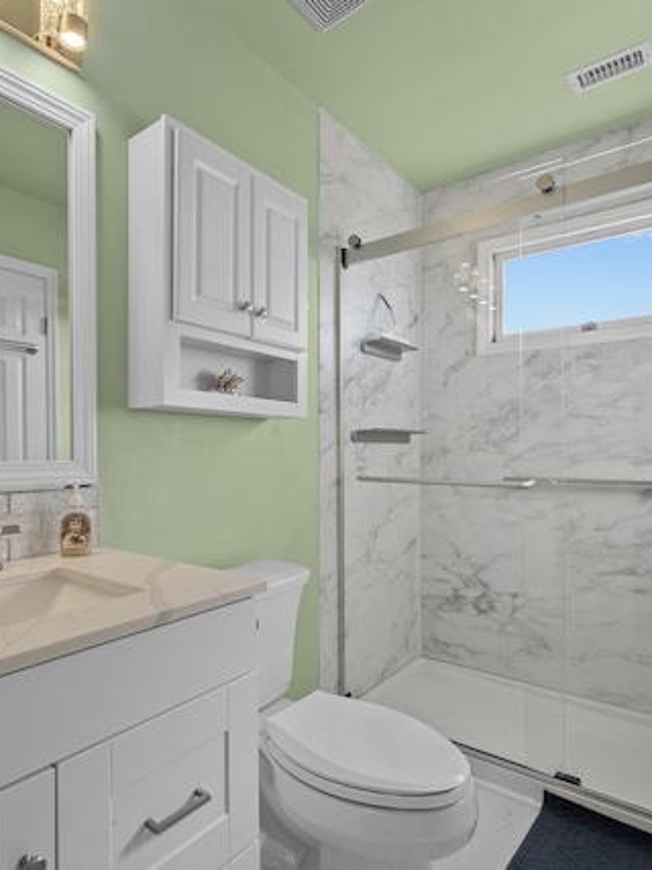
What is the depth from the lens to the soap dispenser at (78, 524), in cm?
127.4
